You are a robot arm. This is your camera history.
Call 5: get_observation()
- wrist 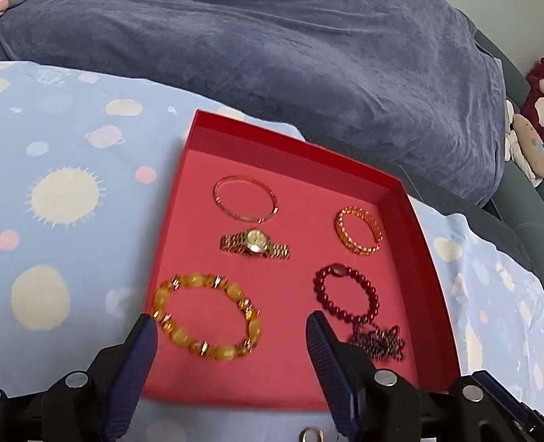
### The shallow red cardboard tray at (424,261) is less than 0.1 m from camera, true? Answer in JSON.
{"result": false}

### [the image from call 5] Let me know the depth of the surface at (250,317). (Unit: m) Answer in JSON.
{"result_m": 0.217}

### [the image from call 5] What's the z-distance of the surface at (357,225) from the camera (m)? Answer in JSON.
{"result_m": 0.338}

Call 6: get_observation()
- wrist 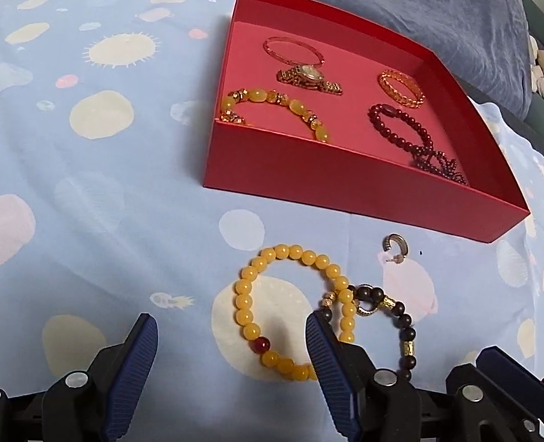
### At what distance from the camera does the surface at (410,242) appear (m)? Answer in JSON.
{"result_m": 0.195}

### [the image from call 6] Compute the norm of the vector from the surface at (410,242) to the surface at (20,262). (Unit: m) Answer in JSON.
{"result_m": 0.228}

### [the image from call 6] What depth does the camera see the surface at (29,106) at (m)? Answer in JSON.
{"result_m": 0.164}

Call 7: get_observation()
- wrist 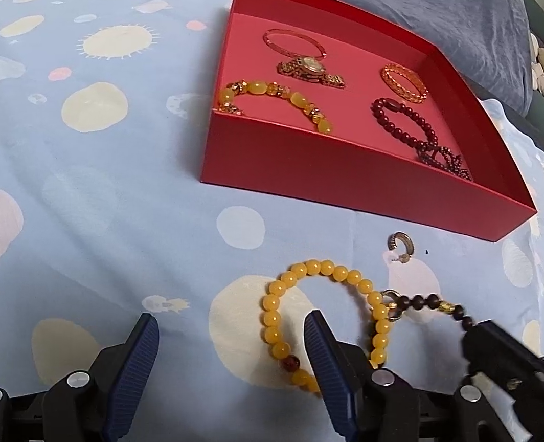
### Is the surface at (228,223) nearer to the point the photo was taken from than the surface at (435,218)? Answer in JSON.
{"result": true}

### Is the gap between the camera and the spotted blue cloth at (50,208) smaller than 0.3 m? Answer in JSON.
{"result": true}

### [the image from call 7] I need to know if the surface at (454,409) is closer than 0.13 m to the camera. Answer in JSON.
{"result": true}

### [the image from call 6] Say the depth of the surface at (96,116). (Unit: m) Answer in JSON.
{"result_m": 0.176}

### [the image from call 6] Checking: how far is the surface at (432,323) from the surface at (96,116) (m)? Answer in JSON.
{"result_m": 0.251}

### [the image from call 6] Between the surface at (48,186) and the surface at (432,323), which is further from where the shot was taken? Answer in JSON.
{"result": "surface at (432,323)"}

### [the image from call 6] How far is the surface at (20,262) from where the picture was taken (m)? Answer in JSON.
{"result_m": 0.116}

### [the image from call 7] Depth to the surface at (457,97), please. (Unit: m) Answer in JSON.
{"result_m": 0.273}

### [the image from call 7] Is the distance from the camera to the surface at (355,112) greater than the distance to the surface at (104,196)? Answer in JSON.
{"result": true}

